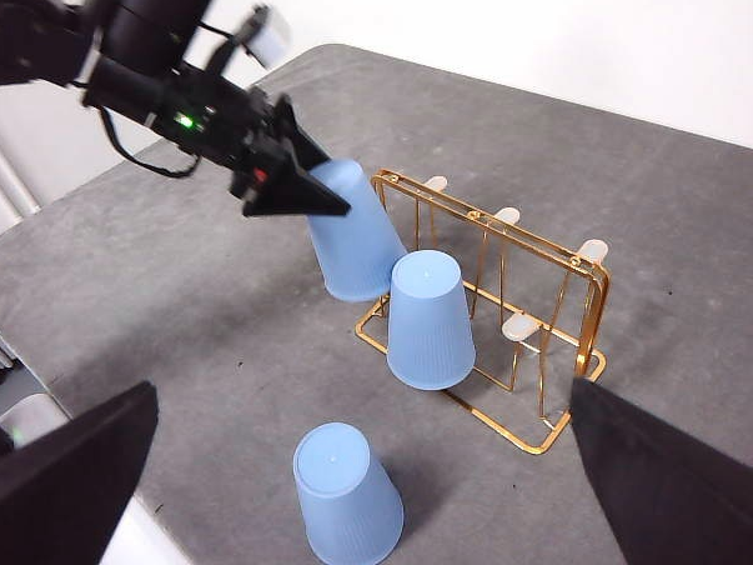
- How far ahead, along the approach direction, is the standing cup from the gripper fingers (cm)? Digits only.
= 16.6
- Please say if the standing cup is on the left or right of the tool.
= left
